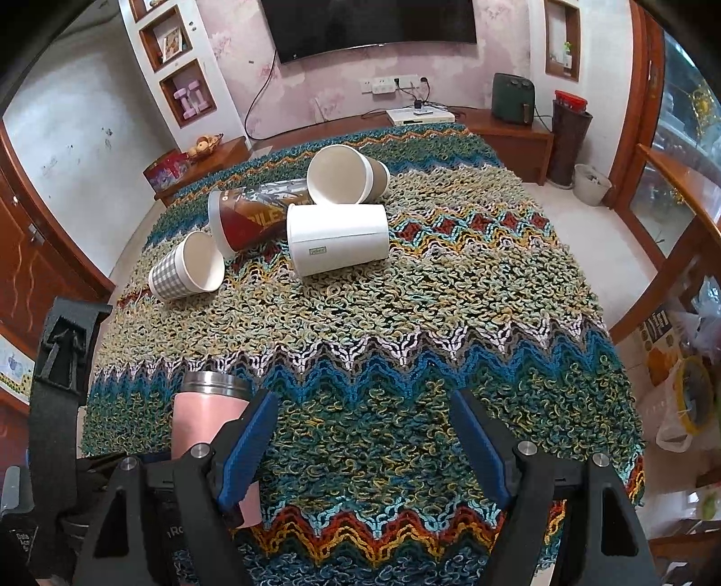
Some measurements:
From the camera's viewpoint, the farther of the knitted cloth seen at x=450, y=315 and the spot at pixel x=205, y=453 is the knitted cloth seen at x=450, y=315.
From where the picture was taken, the spot at pixel x=203, y=297 is about 29 centimeters away.
The spot at pixel x=249, y=542 lies at roughly 15 centimeters from the camera.
Between the spot at pixel x=358, y=187 and the spot at pixel x=413, y=482, the lens is nearest to the spot at pixel x=413, y=482.
The knitted cloth seen at x=450, y=315 and the spot at pixel x=358, y=187 sit about 15 centimeters from each other.
The straight-line distance between the spot at pixel x=363, y=360 and the spot at pixel x=413, y=482 is 10 centimeters.
The direct distance between the spot at pixel x=182, y=362 and the spot at pixel x=249, y=542 works out to 19 centimeters.
A straight line from the spot at pixel x=203, y=297 to the spot at pixel x=205, y=453 would be 27 centimeters long.
